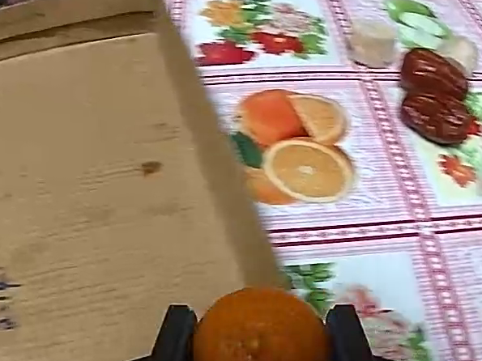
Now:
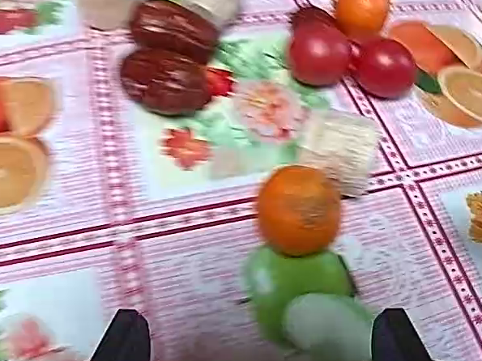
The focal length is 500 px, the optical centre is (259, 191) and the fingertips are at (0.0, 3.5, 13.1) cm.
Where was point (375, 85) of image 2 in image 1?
out of view
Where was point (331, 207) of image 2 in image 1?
out of view
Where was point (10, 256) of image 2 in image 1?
[332, 236]
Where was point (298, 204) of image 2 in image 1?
out of view
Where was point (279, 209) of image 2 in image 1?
out of view
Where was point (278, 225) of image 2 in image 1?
out of view
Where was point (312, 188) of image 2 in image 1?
out of view
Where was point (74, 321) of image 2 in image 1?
[395, 291]
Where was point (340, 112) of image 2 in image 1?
out of view
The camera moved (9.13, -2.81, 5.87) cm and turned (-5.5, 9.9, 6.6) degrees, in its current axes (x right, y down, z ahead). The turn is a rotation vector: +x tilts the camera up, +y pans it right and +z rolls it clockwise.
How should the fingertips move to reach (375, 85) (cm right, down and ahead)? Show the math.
Match in image 1: out of view, so can't triangulate
Estimated depth ≈ 23.5 cm
Right of the camera ≈ 5.6 cm
Down from the camera ≈ -5.2 cm
From the fingertips = (right, down, depth) - fingertips = (5.6, -5.2, 23.5) - (0.0, 3.5, 13.1) = (5.6, -8.7, 10.4) cm
Between the fingers? no
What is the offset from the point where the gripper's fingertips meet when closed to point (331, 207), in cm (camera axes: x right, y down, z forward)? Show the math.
Match in image 1: out of view, so can't triangulate
Estimated depth ≈ 17.6 cm
Right of the camera = (x - centre x) · depth / focal length = (331 - 259) · 17.6 / 500 = 2.5 cm
Down from the camera = (y - centre y) · depth / focal length = (207 - 191) · 17.6 / 500 = 0.6 cm
From the fingertips = (right, down, depth) - fingertips = (2.5, 0.6, 17.6) - (0.0, 3.5, 13.1) = (2.5, -2.9, 4.5) cm
Between the fingers? no
